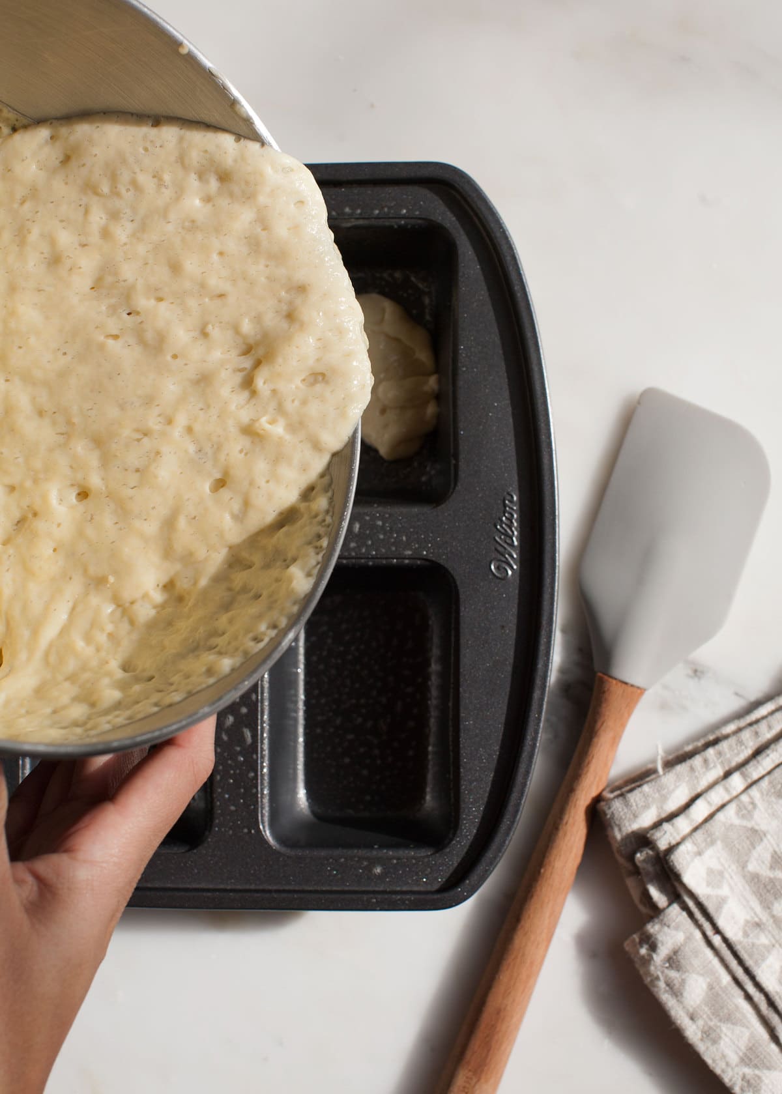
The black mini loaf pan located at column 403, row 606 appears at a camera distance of 434 mm.
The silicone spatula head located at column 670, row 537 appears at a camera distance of 428 mm.
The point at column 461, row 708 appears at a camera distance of 396 mm.
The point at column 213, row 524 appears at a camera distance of 325 mm.
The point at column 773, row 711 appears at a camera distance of 437 mm.
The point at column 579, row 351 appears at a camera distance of 457 mm.
